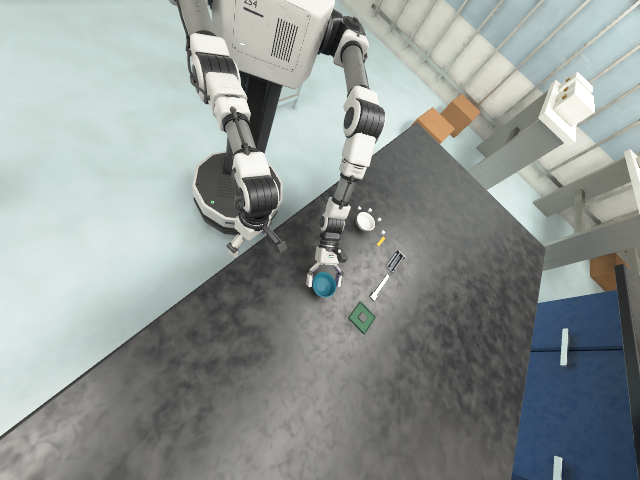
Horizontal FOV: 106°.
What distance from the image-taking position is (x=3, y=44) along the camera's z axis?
1.603m

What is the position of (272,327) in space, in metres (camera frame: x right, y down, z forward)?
(-0.145, 0.268, 0.732)

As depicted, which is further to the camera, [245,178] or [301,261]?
[301,261]

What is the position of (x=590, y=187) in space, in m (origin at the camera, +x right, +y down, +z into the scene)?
(3.574, -0.694, 3.162)

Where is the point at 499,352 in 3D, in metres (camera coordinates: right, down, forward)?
(0.781, 0.489, 1.041)

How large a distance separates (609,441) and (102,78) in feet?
13.262

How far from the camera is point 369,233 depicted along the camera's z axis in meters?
1.040

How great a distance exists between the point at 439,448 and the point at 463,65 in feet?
15.196

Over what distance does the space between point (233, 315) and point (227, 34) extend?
0.841m

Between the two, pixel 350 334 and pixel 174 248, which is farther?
pixel 174 248

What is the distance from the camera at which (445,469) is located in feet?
2.468

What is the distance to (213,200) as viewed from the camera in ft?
4.718

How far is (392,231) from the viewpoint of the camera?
1099 mm

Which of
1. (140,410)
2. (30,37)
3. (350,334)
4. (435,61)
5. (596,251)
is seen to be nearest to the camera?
(140,410)

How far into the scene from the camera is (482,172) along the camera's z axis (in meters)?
2.665

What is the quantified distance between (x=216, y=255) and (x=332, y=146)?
1.593 meters

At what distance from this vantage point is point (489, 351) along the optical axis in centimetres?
102.2

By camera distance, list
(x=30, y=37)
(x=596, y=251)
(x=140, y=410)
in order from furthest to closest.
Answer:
(x=596, y=251) → (x=30, y=37) → (x=140, y=410)

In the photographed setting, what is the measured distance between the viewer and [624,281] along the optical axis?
1.799 m

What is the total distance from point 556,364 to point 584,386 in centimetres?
24.1

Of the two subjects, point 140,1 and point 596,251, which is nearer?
point 140,1

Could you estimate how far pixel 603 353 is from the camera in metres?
1.704

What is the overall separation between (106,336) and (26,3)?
259.5 centimetres
